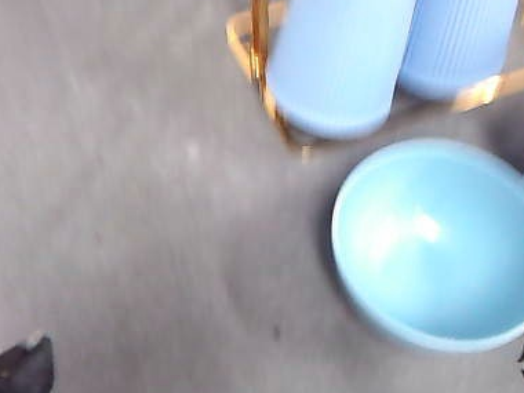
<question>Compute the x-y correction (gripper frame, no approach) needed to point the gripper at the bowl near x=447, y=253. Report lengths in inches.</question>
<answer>right 3.8, then down 3.7</answer>
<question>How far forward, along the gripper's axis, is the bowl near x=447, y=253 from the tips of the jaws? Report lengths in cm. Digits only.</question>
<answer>24.3</answer>
